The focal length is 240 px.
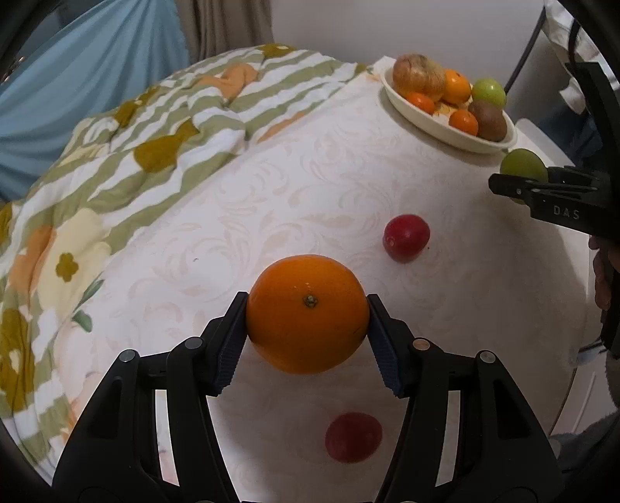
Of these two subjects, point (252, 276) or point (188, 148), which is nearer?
point (252, 276)

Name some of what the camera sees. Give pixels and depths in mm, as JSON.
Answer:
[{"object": "orange", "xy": [306, 313], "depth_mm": 87}]

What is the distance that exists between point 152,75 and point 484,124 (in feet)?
4.692

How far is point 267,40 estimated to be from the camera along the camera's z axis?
97.8cm

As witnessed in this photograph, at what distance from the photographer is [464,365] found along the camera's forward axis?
60 millimetres

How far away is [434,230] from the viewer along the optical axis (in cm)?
17.1

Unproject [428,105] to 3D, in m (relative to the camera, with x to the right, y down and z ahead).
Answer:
(0.133, -0.145, 0.211)

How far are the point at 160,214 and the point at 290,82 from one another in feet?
1.806

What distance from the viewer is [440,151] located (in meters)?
0.217

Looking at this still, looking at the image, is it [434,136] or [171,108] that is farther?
[171,108]

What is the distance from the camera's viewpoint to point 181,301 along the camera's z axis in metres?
0.146

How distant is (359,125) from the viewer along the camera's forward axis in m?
0.232

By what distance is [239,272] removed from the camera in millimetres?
157

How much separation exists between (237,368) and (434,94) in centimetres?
33.2

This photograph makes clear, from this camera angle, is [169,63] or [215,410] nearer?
[215,410]

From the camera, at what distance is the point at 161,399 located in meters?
0.111

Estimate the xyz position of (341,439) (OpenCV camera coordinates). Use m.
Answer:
(0.017, 0.102, 0.087)

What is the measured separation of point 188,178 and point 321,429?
41.5cm
